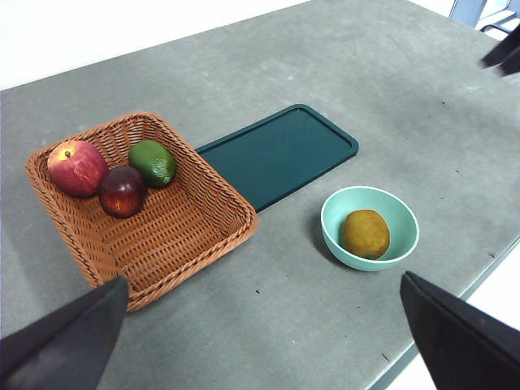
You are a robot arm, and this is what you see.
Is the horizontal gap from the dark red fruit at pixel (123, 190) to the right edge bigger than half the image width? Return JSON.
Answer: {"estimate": "yes"}
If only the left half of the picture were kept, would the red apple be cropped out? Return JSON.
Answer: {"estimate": "no"}
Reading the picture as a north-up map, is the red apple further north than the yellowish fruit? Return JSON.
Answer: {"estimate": "yes"}
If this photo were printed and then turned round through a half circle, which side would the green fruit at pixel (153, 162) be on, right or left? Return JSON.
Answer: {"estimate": "right"}
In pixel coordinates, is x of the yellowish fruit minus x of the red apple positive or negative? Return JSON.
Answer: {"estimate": "positive"}
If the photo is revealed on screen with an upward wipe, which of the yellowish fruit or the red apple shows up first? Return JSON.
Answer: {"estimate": "the yellowish fruit"}
